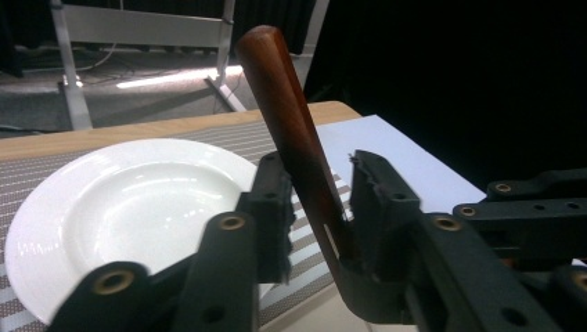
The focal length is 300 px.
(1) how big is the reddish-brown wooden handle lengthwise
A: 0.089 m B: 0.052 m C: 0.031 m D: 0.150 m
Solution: A
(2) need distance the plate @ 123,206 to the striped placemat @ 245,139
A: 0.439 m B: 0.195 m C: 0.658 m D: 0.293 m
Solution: B
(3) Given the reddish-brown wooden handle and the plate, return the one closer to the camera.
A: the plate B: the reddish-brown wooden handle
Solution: B
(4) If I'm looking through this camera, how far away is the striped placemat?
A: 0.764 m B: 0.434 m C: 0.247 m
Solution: B
